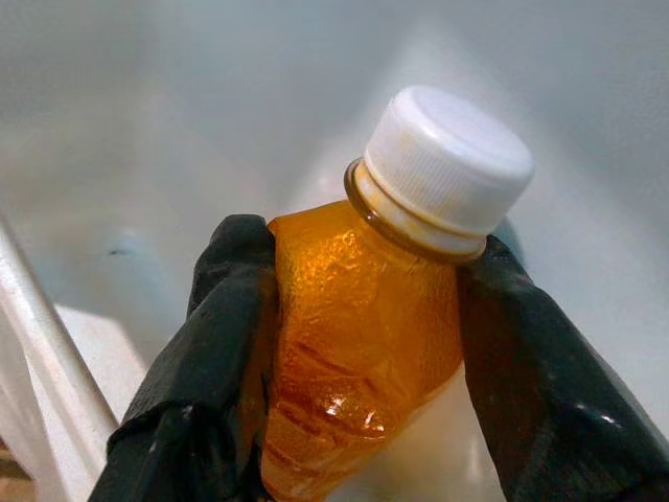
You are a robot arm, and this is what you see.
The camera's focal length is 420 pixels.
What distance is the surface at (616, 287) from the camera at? Roughly 9.1 centimetres.
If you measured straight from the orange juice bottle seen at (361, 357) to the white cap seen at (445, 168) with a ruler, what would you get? Roughly 3.9 centimetres.
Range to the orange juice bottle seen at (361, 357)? Roughly 8.2 centimetres.
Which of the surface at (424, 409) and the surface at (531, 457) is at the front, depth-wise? The surface at (531, 457).
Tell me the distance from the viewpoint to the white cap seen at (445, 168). Roughly 6.8 centimetres.
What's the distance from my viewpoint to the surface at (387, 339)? Roughly 8.2 centimetres.
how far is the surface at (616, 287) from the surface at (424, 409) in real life Roughly 4.9 centimetres.
